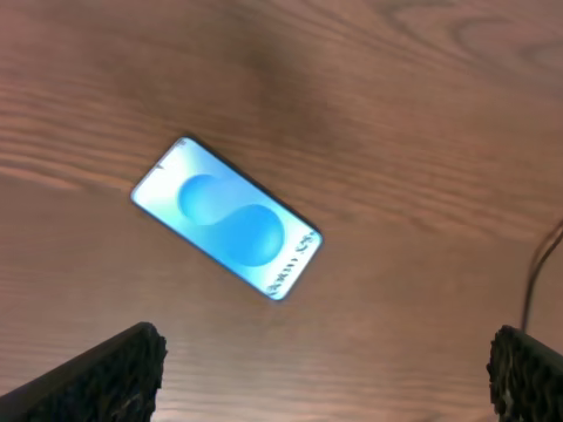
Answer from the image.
The phone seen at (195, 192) is located 26.5 centimeters from the end effector's fingertips.
